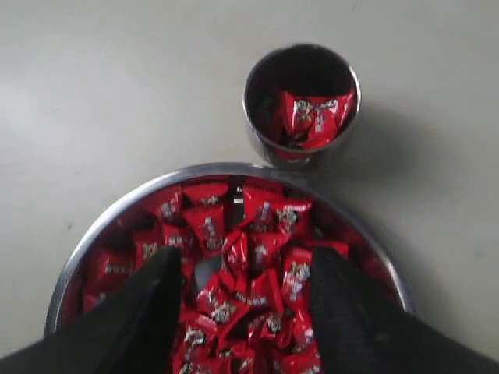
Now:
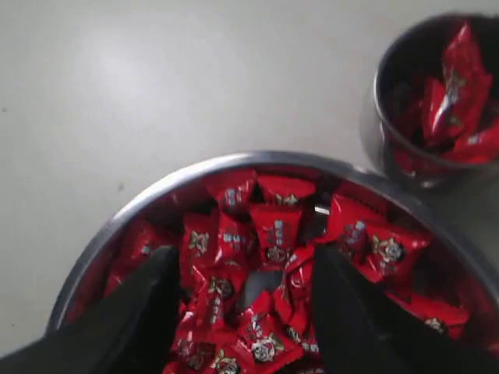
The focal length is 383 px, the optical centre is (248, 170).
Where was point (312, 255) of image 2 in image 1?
[239, 235]
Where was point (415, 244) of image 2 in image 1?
[304, 208]
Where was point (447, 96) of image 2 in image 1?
[295, 102]
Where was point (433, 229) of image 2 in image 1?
[312, 194]
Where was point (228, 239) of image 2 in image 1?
[173, 242]
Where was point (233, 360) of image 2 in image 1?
[199, 330]
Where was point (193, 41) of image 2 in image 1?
[101, 88]
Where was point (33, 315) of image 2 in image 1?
hidden
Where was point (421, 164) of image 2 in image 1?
[291, 155]
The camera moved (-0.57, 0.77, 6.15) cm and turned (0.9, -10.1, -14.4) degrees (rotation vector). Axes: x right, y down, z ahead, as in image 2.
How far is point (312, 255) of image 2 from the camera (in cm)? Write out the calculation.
Match in image 1: (239, 235)
Lens distortion: small
Without the rotation = (239, 235) rotated by (-0.9, 10.1, 14.4) degrees = (289, 246)
Disparity in x = 289 - 312 = -23 px
Pixels from centre = 289 - 248 = 41 px
Depth = (focal length · move right - pixels from centre · move ahead) / disparity = (383 · (-0.57) - 41 · 6.15) / (-23) = (-218.31 - 252.15) / (-23) = -470.46 / (-23) = 20.5 cm
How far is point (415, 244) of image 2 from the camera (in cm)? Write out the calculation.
Match in image 1: (304, 208)
Lens distortion: small
Without the rotation = (304, 208) rotated by (-0.9, 10.1, 14.4) degrees = (362, 238)
Disparity in x = 362 - 415 = -53 px
Pixels from centre = 362 - 248 = 114 px
Depth = (focal length · move right - pixels from centre · move ahead) / disparity = (383 · (-0.57) - 114 · 6.15) / (-53) = (-218.31 - 701.1) / (-53) = -919.41 / (-53) = 17.3 cm
